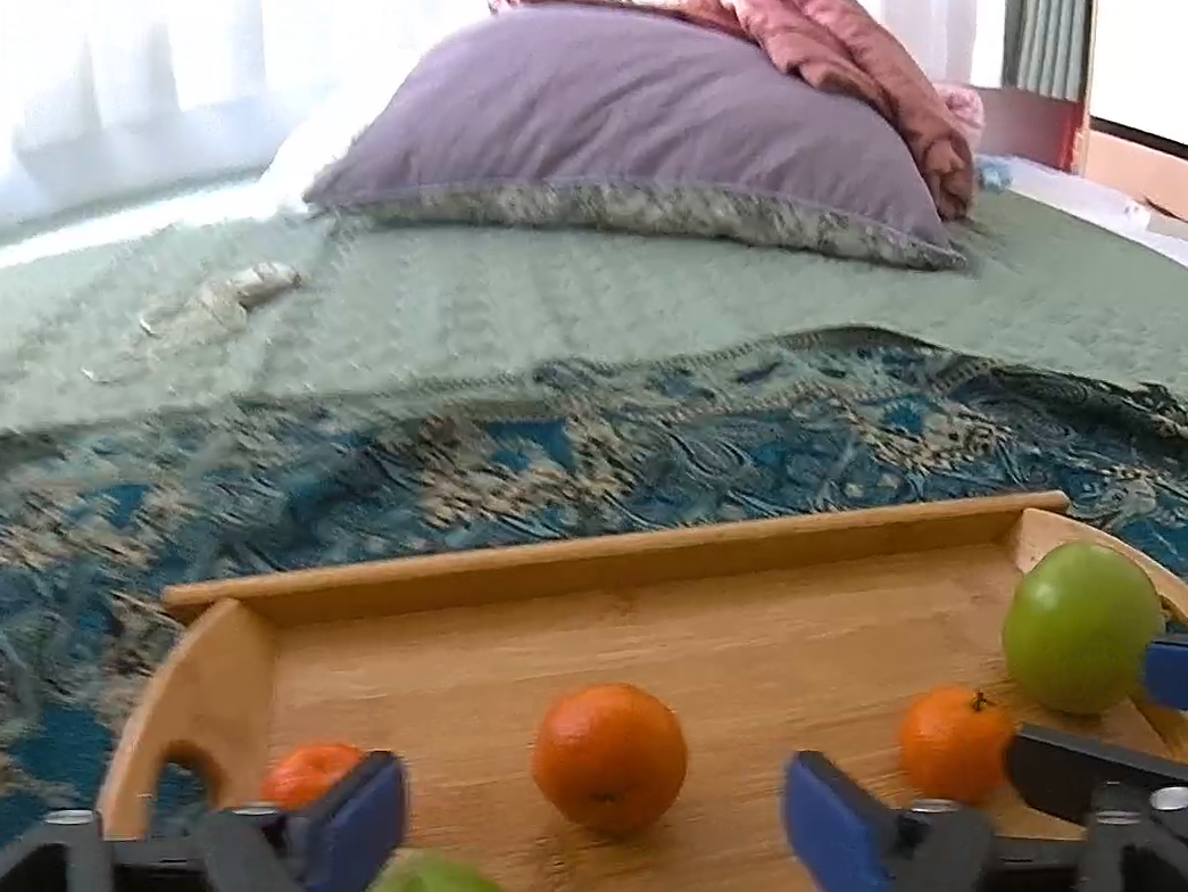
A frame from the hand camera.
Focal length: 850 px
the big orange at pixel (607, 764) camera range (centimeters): 20.4
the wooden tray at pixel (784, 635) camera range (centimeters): 28.8
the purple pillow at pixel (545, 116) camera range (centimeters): 76.4
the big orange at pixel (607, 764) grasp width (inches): 1.6
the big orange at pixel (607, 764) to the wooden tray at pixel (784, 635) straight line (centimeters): 10.7
